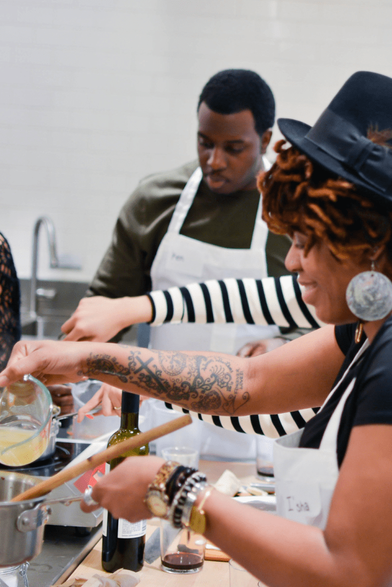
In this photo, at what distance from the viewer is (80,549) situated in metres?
1.04

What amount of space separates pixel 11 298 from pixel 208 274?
2.69 ft

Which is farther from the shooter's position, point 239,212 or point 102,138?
point 102,138

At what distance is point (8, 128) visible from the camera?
331cm

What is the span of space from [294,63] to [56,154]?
1.50 m

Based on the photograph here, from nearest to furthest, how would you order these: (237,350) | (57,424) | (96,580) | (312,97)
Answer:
1. (96,580)
2. (57,424)
3. (237,350)
4. (312,97)

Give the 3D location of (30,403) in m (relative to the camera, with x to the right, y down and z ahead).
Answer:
(-0.30, 0.20, 0.99)

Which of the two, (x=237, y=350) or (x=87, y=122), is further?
(x=87, y=122)

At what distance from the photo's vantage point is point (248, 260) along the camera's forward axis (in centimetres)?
217

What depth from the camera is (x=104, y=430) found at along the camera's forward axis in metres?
1.44

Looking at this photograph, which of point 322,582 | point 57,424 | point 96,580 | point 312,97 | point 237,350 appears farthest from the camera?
point 312,97

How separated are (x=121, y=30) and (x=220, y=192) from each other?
65.9 inches

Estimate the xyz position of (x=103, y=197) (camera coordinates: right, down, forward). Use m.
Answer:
(-0.56, -0.58, 3.32)

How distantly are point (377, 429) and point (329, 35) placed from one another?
305 centimetres

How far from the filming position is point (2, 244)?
1.68 metres

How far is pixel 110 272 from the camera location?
2168 millimetres

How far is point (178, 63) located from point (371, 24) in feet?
3.69

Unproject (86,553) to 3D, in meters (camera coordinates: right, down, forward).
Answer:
(-0.21, 0.50, 1.06)

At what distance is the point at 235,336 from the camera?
7.01 ft

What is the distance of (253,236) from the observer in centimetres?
216

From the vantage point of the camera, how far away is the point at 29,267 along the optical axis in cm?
340

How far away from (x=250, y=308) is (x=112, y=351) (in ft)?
1.99
